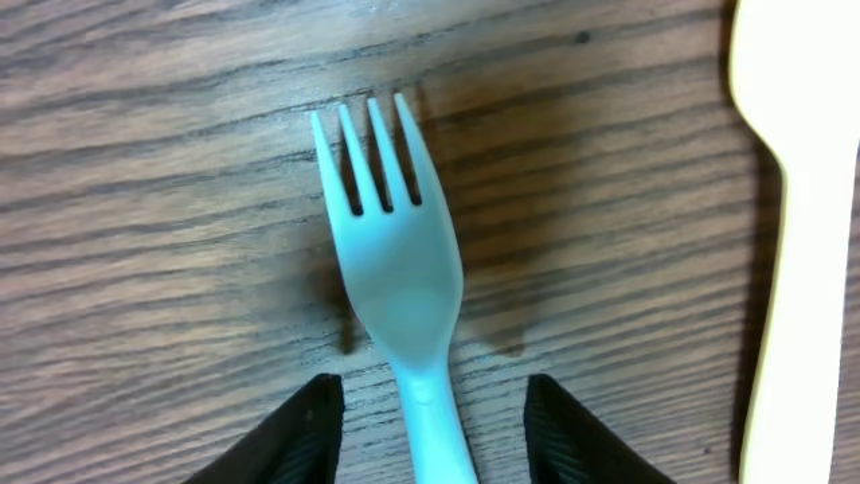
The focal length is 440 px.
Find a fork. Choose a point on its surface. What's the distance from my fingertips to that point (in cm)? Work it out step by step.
Where the fingertips would meet: pixel (425, 400), depth ≈ 9.5 cm
Fork: pixel (395, 246), depth ≈ 8.9 cm
Ahead = object depth − fingertip depth = 8.9 − 9.5 = -0.6 cm
Right of the fingertips ≈ -0.6 cm
Down from the fingertips ≈ -3.4 cm
Distance = √(ahead² + right² + down²) = √((-0.6)² + (-0.6)² + (-3.4)²) = 3.5 cm
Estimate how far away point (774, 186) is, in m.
0.093
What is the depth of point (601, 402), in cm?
11.4
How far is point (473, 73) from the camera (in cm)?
8.5
